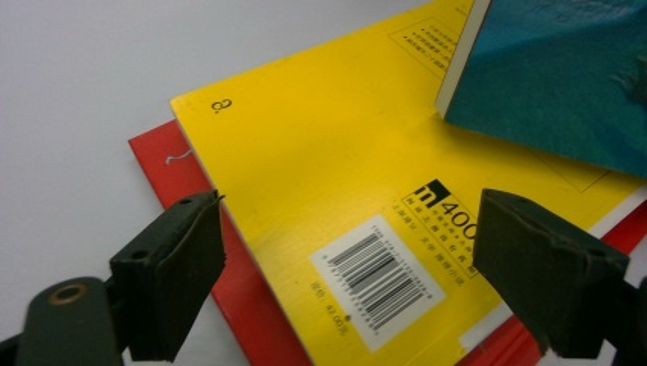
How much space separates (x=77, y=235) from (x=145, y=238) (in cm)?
10.7

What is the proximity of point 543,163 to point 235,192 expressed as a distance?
0.124 meters

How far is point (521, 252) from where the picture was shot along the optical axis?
0.072 m

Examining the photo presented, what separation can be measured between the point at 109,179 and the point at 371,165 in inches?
4.98

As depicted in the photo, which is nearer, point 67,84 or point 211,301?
point 211,301

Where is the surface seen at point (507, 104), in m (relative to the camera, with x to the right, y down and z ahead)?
(0.072, -0.030, 0.128)

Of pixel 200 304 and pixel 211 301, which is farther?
pixel 211 301

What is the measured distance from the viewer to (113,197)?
15.4 cm

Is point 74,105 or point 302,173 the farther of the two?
point 74,105

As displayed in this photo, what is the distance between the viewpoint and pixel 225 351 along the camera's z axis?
0.119 meters

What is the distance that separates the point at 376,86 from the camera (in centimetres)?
15.6

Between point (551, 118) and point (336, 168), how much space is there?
3.33 inches

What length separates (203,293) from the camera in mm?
79

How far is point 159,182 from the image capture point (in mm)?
146

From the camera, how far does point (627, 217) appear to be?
0.136 meters

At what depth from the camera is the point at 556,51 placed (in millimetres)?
117

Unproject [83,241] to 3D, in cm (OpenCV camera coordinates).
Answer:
(-10.4, 2.6, 14.2)

